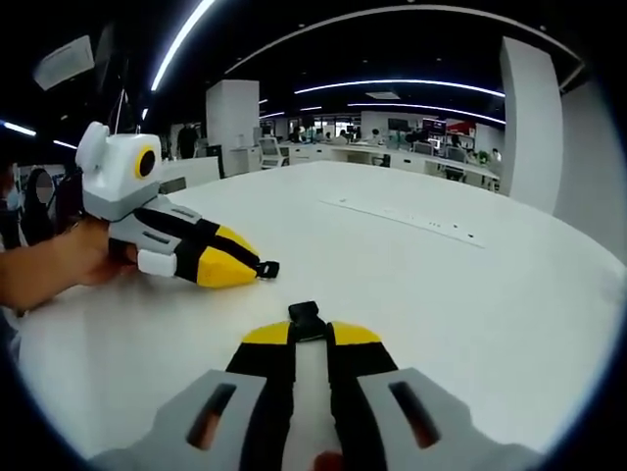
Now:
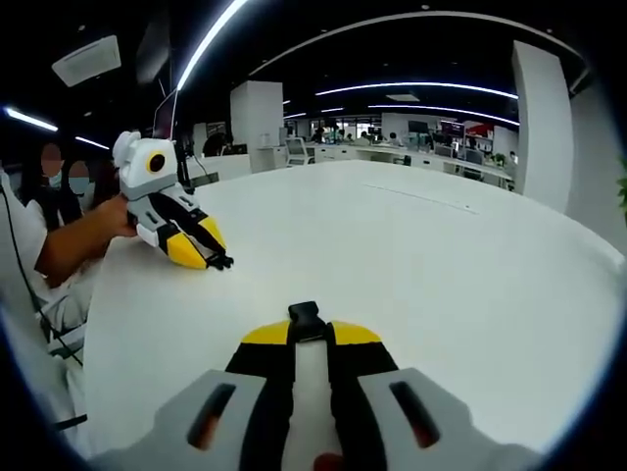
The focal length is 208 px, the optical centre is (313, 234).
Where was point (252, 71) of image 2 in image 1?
[228, 69]
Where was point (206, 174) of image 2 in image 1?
[174, 178]
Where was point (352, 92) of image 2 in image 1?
[331, 90]
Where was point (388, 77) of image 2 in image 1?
[368, 74]
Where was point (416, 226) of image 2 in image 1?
[394, 297]
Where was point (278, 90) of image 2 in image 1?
[255, 89]
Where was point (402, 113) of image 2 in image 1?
[381, 111]
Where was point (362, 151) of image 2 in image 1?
[339, 150]
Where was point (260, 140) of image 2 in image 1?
[234, 141]
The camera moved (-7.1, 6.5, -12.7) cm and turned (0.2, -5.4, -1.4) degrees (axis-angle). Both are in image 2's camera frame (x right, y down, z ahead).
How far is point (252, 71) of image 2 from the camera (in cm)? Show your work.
Same point in image 1: (228, 69)
Lens distortion: too large to triangulate
Estimated depth: about 335.9 cm
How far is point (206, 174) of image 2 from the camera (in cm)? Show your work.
Same point in image 1: (174, 178)
Lens distortion: too large to triangulate
Estimated depth: about 179.4 cm
